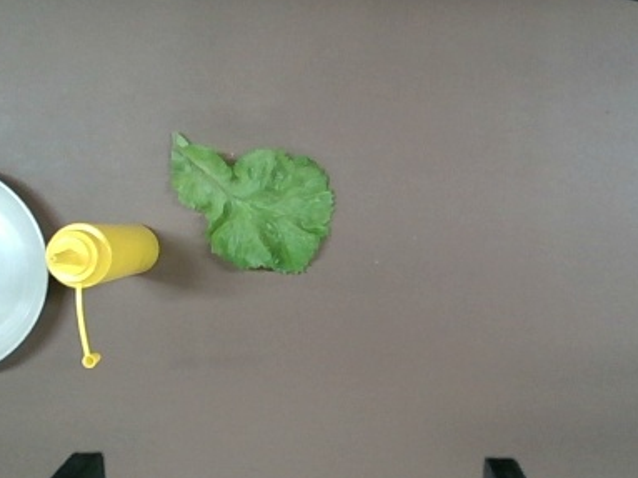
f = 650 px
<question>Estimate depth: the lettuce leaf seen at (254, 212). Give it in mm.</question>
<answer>600 mm.</answer>
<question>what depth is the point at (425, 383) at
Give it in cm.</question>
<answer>61.0 cm.</answer>
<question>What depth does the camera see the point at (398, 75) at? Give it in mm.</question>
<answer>603 mm.</answer>
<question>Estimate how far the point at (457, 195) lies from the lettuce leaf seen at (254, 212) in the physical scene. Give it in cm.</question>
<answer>19.1 cm.</answer>
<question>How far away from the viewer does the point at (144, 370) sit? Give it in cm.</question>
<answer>62.0 cm.</answer>
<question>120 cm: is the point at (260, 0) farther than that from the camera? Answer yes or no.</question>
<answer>No.</answer>
